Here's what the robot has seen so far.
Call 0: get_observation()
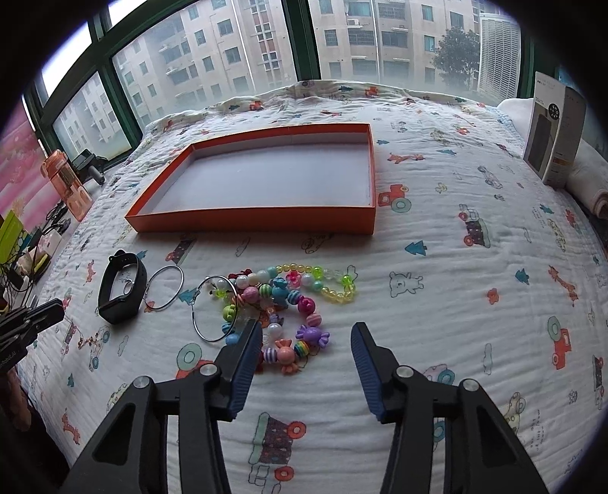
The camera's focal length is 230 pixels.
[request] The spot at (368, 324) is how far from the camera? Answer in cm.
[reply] That's 14.5 cm.
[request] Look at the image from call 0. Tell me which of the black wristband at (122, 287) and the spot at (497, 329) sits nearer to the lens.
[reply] The closer one is the spot at (497, 329).
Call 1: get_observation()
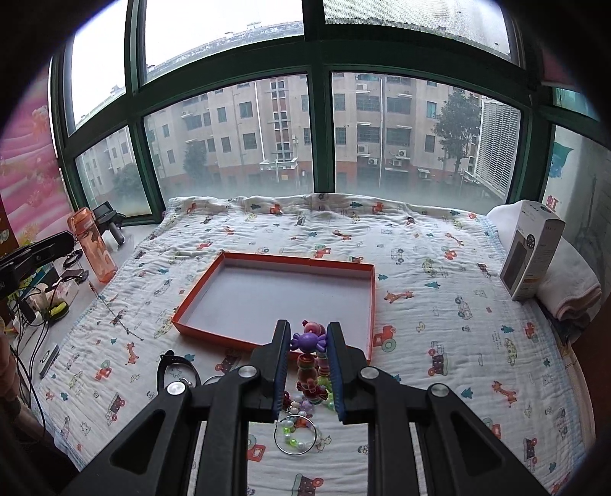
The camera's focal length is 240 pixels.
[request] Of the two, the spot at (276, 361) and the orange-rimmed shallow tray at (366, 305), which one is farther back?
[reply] The farther one is the orange-rimmed shallow tray at (366, 305).
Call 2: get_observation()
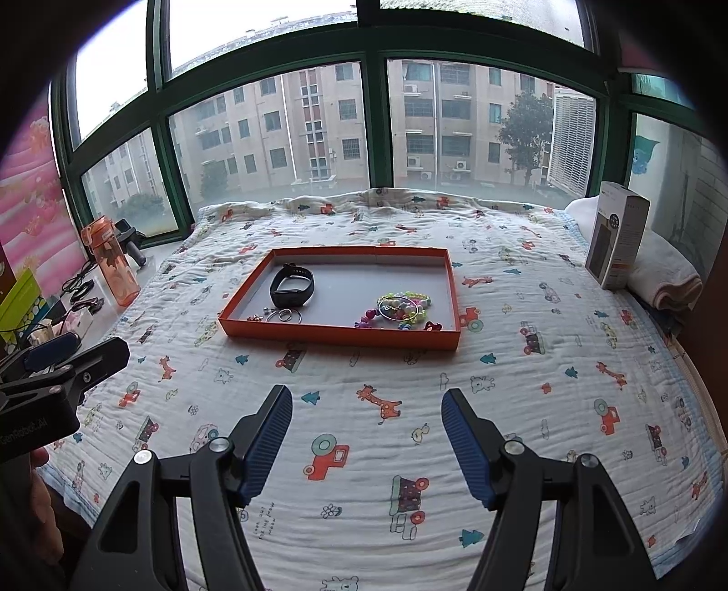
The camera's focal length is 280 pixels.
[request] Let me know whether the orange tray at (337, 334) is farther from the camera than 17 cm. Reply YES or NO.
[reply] YES.
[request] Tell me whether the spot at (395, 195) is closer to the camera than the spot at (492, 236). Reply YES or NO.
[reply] NO.
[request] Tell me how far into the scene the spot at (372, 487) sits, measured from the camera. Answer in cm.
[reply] Roughly 19.6 cm from the viewpoint.
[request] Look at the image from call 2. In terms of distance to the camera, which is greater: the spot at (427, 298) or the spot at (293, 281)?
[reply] The farther one is the spot at (293, 281).
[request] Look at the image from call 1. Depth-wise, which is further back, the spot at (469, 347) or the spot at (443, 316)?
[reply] It would be the spot at (443, 316).
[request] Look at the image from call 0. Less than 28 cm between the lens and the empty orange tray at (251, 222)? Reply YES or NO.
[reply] YES.
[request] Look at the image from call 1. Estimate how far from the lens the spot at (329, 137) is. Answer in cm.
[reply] That's 52.5 cm.
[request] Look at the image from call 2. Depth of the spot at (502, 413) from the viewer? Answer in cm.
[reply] It's 23.4 cm away.
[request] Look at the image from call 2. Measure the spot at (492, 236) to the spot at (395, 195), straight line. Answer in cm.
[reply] Looks like 24.3 cm.
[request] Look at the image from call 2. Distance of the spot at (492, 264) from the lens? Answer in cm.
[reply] About 43.4 cm.
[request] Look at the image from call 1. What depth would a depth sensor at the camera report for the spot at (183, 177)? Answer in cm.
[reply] It's roughly 67.1 cm from the lens.
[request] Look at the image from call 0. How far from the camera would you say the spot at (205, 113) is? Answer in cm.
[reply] I'd estimate 48.8 cm.
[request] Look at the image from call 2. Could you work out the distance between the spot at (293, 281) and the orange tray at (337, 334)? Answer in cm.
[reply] About 16.9 cm, straight-line.
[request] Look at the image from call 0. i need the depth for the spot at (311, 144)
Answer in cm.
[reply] Depth: 30.9 cm.
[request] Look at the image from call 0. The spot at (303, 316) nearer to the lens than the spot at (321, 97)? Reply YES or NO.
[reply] YES.
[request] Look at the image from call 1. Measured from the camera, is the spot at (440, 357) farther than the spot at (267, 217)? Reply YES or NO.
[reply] NO.
